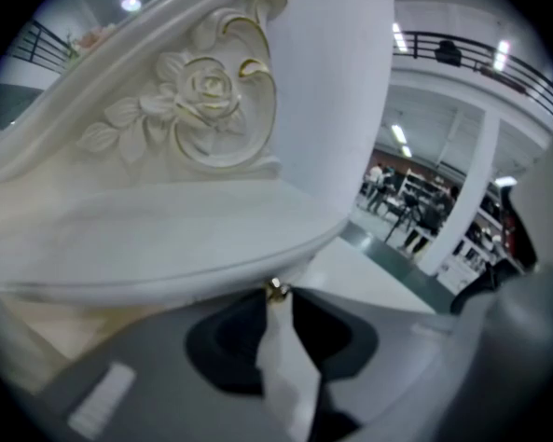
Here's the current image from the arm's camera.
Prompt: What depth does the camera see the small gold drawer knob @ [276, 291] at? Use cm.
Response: It's roughly 10.0 cm from the lens.

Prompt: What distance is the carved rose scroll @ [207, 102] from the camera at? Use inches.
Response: The carved rose scroll @ [207, 102] sits about 3.8 in away.

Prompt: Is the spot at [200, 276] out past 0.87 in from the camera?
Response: Yes.

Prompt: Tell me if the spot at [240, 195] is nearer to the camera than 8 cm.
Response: No.

